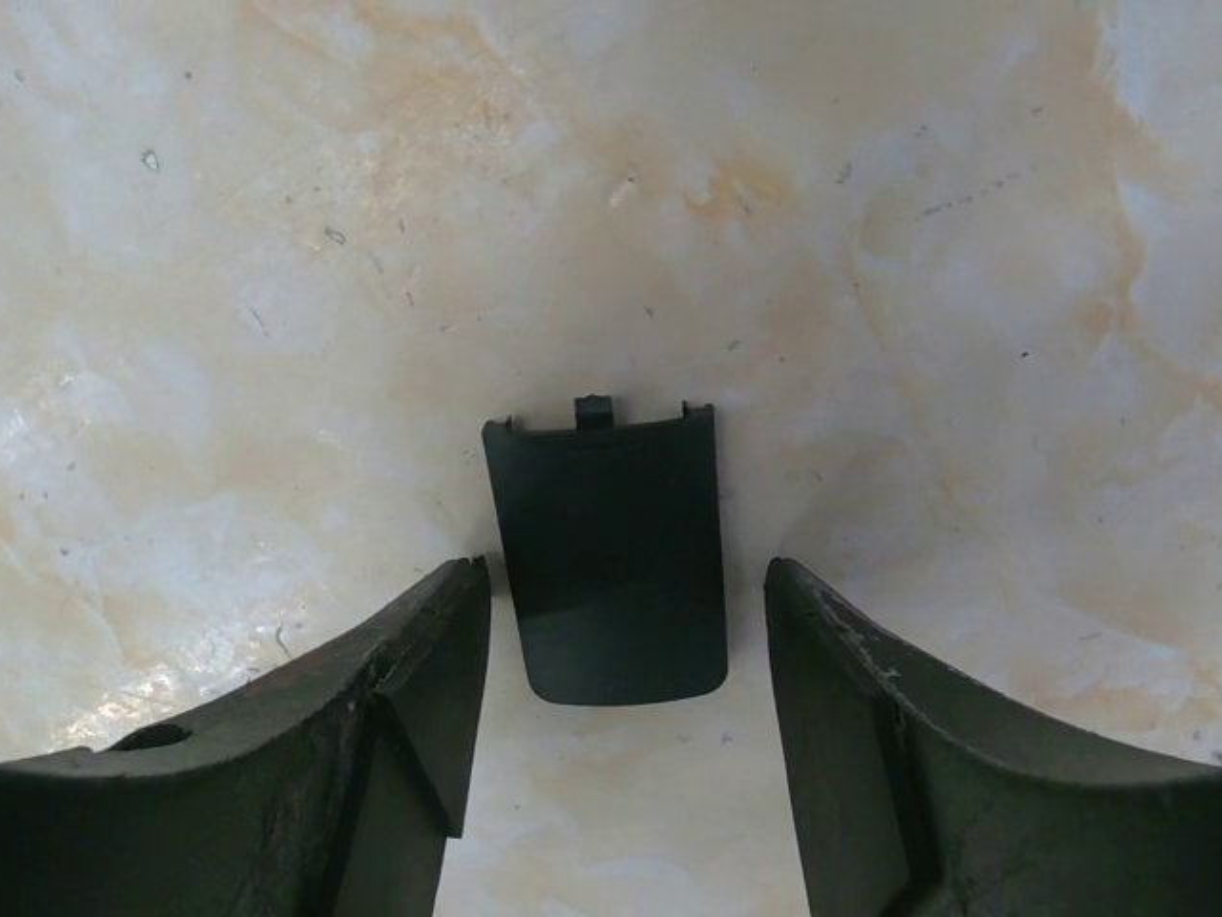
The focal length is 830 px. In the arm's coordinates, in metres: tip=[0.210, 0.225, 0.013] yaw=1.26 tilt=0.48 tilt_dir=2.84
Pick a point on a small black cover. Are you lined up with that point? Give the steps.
Small black cover: at (600, 486)
Going straight down, the gripper lands at: (621, 577)
Error right in the picture ≈ -0.003 m
Error up in the picture ≈ 0.019 m
Picture right, in the arm's axes = (cos(yaw), sin(yaw)) = (cos(1.26), sin(1.26)) = (0.306, 0.952)
Picture up, in the arm's axes = (-sin(yaw), cos(yaw)) = (-0.952, 0.306)
Move = error right · picture right + error up · picture up = -0.003 · (0.306, 0.952) + 0.019 · (-0.952, 0.306) = (-0.019, 0.003) m
Goal = tip + move = (0.210, 0.225) + (-0.019, 0.003) = (0.191, 0.228) m
Length of the move = √((-0.019)² + 0.003²) = 0.019 m
Lined up (within 0.02 m)? 0.019 < 0.02, so yes
